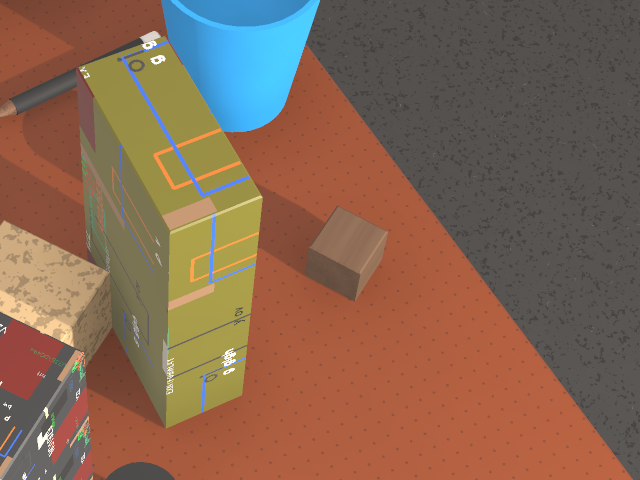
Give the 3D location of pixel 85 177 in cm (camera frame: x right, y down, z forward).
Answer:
(-10.8, -2.9, 77.9)

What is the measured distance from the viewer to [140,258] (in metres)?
0.739

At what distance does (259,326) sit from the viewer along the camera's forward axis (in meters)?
0.865

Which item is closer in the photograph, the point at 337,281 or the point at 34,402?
the point at 34,402

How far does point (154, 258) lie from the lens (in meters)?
0.715

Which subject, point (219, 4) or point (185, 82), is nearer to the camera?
point (185, 82)

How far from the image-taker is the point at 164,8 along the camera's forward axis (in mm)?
859

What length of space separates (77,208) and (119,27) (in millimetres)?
123

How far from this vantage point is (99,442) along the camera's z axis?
0.824m

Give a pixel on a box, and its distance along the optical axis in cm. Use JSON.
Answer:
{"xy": [168, 227], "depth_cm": 67.6}

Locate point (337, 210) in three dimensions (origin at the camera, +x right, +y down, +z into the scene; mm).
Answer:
(9, -15, 870)

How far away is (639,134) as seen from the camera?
178.8cm

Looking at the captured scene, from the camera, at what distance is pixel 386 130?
69.42 inches

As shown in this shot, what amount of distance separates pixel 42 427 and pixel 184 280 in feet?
0.411

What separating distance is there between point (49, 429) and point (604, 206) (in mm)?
1191

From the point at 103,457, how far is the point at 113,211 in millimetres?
136

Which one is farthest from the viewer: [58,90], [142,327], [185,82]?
[58,90]

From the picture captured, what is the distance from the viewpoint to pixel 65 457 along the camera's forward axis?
2.149 ft
